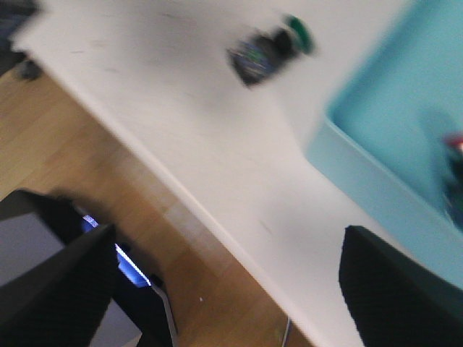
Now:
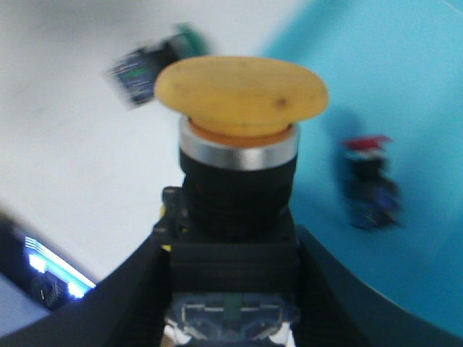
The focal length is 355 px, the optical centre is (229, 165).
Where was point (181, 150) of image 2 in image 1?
moved
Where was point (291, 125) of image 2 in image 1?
moved
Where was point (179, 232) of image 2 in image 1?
moved
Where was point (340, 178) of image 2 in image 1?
[439, 178]
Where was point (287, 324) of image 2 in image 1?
moved
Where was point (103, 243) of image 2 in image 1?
[218, 199]
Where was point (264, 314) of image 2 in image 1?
out of view
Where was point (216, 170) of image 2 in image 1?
moved
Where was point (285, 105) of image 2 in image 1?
out of view
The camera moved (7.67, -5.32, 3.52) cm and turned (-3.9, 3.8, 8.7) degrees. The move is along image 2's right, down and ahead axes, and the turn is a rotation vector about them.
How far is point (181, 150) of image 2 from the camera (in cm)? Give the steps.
Match in image 1: it moved, so can't triangulate
Depth ≈ 8.8 cm
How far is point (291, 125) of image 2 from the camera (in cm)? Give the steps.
Match in image 1: it moved, so can't triangulate
Depth ≈ 8.5 cm
